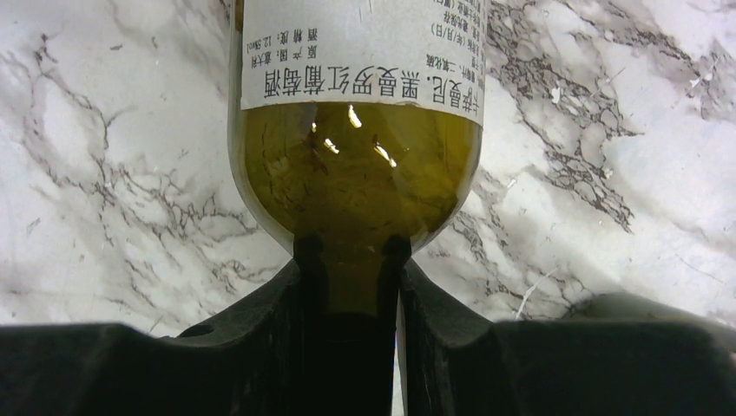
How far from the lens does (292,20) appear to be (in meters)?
0.079

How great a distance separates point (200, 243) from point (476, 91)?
16.8 cm

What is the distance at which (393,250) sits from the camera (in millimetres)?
103

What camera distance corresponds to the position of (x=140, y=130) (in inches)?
7.83

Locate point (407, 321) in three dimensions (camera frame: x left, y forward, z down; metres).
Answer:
(-0.010, 0.100, 0.029)

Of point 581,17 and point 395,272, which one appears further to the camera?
point 581,17

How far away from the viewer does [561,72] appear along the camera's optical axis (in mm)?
214

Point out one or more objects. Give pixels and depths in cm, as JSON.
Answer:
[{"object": "wine bottle", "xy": [357, 172], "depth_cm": 8.6}]

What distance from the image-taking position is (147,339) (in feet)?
0.134

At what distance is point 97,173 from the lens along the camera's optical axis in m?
0.198

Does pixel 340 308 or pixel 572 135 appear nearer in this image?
pixel 340 308

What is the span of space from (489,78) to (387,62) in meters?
0.154

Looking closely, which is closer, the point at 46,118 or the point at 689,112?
the point at 46,118

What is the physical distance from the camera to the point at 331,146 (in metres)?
0.083

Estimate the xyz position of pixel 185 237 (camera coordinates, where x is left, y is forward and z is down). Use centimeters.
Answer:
(10.0, 20.3, 1.5)

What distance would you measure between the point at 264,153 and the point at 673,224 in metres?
0.248

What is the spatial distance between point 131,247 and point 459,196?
0.600ft

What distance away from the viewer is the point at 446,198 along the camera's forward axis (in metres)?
0.099
